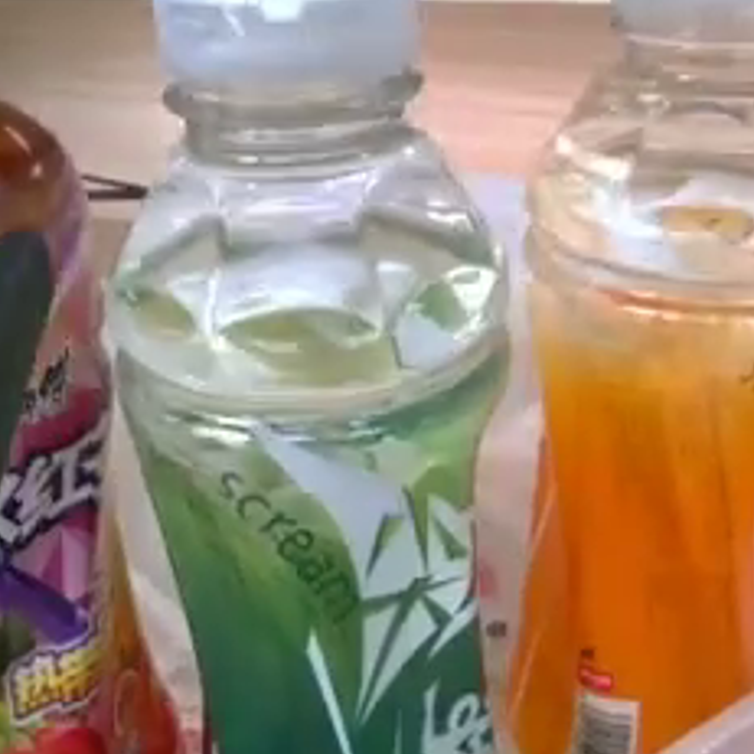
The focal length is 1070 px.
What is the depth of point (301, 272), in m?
0.15
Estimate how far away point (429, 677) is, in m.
0.18
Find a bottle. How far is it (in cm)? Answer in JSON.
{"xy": [311, 341], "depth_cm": 15.2}
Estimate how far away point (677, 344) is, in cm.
18.3
